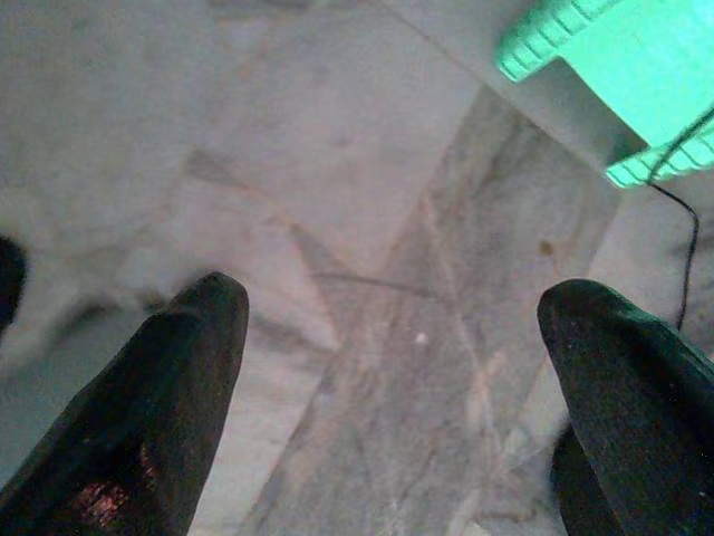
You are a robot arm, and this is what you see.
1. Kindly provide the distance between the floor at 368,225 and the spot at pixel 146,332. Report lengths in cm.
60.2 centimetres
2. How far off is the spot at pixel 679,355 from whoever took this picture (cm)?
6.5 centimetres
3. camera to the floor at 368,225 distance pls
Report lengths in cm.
66.7 centimetres
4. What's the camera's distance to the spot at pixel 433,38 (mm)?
692 millimetres
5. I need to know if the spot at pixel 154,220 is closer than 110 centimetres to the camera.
yep
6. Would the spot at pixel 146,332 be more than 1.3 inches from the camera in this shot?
yep
